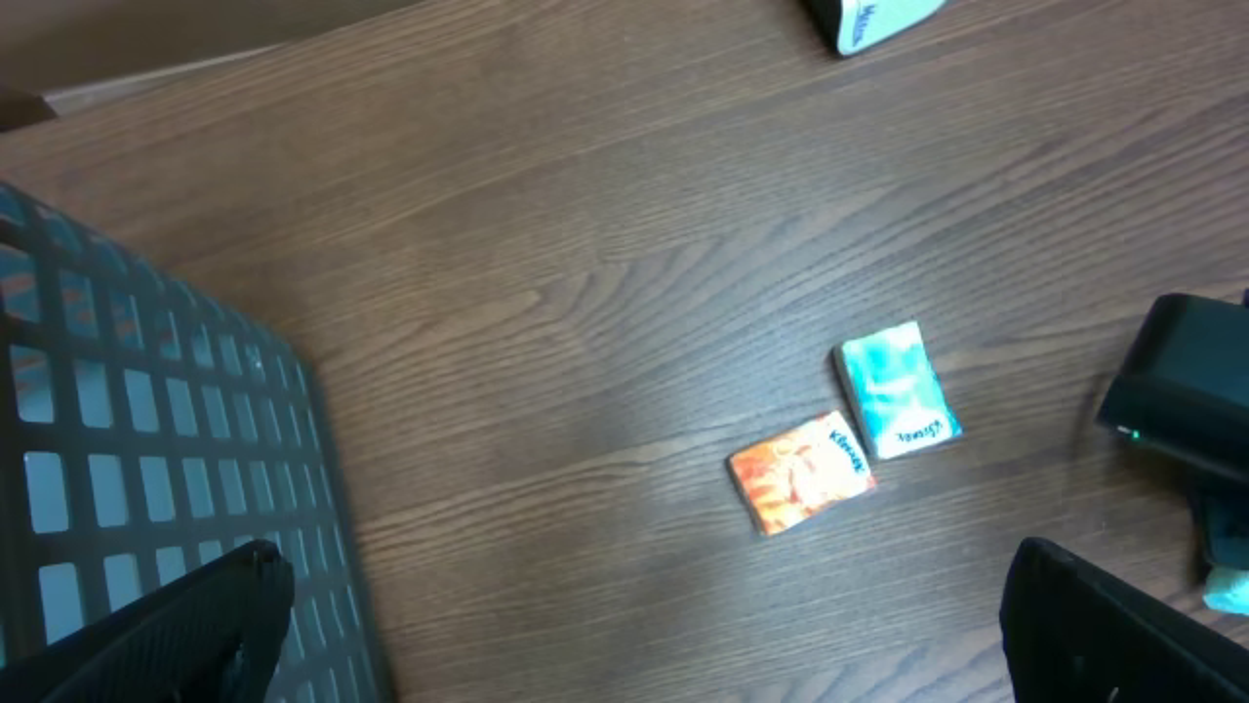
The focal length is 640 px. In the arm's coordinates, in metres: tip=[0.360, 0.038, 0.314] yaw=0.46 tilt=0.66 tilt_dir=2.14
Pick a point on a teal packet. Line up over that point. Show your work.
Teal packet: at (904, 416)
Where the gripper would land: (667, 503)
Gap right in the picture: about 0.142 m
Gap up in the picture: about 0.051 m
Picture right, in the arm's axes = (cos(yaw), sin(yaw)) = (cos(0.46), sin(0.46)) = (0.896, 0.444)
Picture up, in the arm's axes = (-sin(yaw), cos(yaw)) = (-0.444, 0.896)
Move = gap right * picture right + gap up * picture up = 0.142 * (0.896, 0.444) + 0.051 * (-0.444, 0.896) = (0.105, 0.109) m
New position = tip + move = (0.360, 0.038) + (0.105, 0.109) = (0.465, 0.147) m
Distance to move = sqrt(0.105^2 + 0.109^2) = 0.151 m
Lined up before moving (within 0.02 m)? 0.151 >= 0.02, so no
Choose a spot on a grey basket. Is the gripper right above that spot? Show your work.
Grey basket: at (170, 461)
Where the gripper would land: (667, 503)
Gap right in the picture: about -0.198 m
Gap up in the picture: about 0.020 m
Picture right, in the arm's axes = (cos(yaw), sin(yaw)) = (cos(0.46), sin(0.46)) = (0.896, 0.444)
Picture up, in the arm's axes = (-sin(yaw), cos(yaw)) = (-0.444, 0.896)
Move = gap right * picture right + gap up * picture up = -0.198 * (0.896, 0.444) + 0.020 * (-0.444, 0.896) = (-0.186, -0.070) m
New position = tip + move = (0.360, 0.038) + (-0.186, -0.070) = (0.174, -0.032) m
Distance to move = sqrt((-0.186)^2 + (-0.070)^2) = 0.199 m
Lined up (within 0.02 m)? 0.199 >= 0.02, so no
